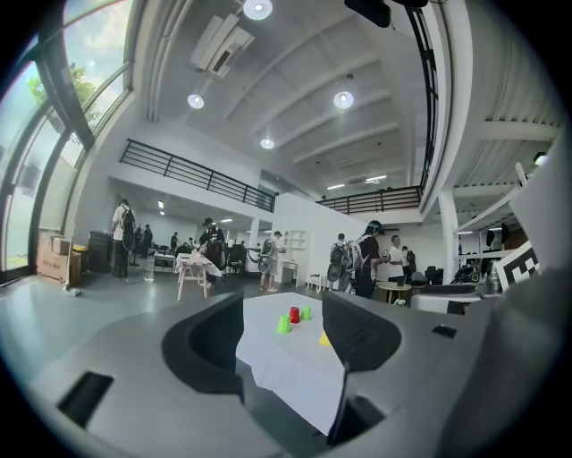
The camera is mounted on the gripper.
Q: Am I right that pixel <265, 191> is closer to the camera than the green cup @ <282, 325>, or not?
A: no
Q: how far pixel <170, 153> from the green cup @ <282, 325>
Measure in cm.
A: 611.3 centimetres
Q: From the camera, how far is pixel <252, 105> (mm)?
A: 4612 millimetres
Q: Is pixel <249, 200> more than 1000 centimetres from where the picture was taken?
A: no
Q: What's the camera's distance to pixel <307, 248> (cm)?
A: 552.1 centimetres
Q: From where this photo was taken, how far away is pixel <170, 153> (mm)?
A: 3754 millimetres
